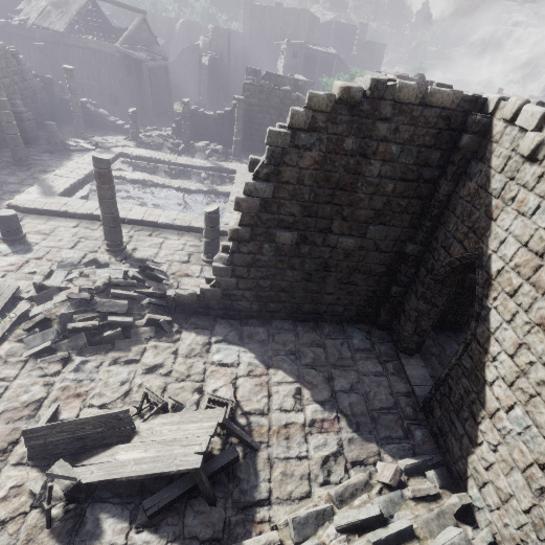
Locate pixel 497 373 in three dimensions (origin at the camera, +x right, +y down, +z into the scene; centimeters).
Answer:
(428, 193, 596)

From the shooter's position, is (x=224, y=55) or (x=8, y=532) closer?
(x=8, y=532)

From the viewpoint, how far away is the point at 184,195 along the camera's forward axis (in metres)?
18.9

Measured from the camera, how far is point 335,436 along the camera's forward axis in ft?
24.8

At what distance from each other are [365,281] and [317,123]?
473cm

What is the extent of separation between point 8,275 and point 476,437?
13.4 metres

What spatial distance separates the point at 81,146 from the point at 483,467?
2470cm

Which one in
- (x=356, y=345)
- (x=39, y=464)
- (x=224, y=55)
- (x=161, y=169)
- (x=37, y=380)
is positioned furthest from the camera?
(x=224, y=55)

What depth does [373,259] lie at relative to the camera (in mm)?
9608

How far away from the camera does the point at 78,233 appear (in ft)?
44.5

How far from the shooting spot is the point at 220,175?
22.3m

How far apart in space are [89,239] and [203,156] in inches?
474

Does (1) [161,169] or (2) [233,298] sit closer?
(2) [233,298]

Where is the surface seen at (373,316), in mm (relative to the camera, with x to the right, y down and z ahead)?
(3415, 1484, 10883)

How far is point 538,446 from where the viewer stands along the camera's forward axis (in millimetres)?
4912

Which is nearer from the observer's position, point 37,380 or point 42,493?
point 42,493

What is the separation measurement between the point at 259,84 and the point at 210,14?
59403 millimetres

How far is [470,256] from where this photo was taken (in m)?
7.01

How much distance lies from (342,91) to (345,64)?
163 feet

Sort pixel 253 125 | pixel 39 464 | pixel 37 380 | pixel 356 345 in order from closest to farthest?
pixel 39 464
pixel 37 380
pixel 356 345
pixel 253 125

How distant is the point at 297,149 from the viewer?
793 centimetres

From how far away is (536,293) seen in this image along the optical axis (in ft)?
17.3

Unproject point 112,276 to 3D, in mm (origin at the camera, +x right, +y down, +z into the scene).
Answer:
(-4769, 160, 10482)
